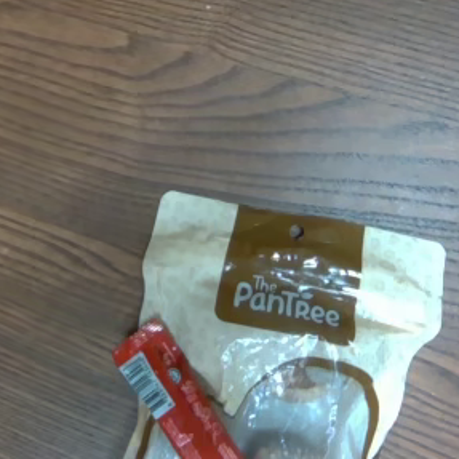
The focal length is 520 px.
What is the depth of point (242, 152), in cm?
29.8
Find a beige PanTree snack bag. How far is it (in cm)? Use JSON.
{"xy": [293, 298], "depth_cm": 27.5}
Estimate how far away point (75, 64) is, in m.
0.32
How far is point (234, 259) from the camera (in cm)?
28.8
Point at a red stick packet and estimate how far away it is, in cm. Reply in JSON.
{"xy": [151, 362], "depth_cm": 27.8}
